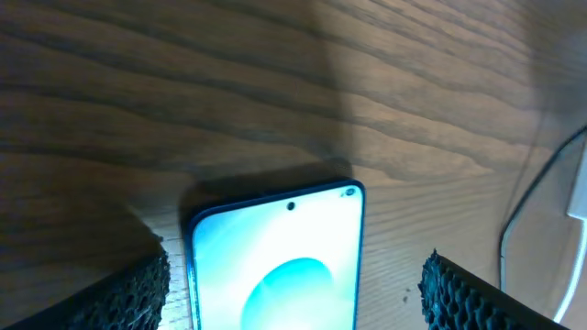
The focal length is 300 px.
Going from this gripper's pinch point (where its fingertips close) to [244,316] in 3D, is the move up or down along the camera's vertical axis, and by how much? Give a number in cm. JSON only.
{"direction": "down", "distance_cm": 2.2}

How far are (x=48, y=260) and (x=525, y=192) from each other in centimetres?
31.8

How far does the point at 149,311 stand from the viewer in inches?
3.38

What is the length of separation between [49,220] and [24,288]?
0.019 meters

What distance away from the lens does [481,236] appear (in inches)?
8.93

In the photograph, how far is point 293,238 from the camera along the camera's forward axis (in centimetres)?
11.4

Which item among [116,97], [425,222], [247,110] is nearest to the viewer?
[116,97]

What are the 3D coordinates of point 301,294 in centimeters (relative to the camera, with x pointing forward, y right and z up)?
(12.2, 0.2, -5.3)

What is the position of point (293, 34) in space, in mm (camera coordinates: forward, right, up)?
(104, -1, 46)

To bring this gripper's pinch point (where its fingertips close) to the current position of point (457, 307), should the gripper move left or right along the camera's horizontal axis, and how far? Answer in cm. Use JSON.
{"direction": "right", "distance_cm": 4.2}

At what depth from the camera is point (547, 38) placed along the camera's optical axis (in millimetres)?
213

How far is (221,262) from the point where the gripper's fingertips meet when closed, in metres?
0.025

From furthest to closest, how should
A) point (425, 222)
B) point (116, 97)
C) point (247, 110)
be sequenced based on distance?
point (425, 222) > point (247, 110) > point (116, 97)

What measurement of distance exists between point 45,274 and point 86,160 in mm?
33

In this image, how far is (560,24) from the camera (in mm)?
221

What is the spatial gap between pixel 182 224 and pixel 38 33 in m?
0.062

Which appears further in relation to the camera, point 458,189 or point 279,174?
point 458,189

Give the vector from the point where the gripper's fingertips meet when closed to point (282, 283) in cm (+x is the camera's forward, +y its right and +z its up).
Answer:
(2.0, -0.4, -1.2)

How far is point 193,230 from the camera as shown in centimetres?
9.3

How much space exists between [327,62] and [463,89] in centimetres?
10.0

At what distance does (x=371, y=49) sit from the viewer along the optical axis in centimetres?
12.5

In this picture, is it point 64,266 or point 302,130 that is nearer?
point 64,266

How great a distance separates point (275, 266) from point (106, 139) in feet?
0.230

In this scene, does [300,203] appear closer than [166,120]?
No

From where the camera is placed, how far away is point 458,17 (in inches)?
6.00

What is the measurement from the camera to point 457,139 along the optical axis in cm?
17.7

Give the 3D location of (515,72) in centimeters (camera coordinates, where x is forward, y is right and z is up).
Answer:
(19.9, 14.8, 6.2)
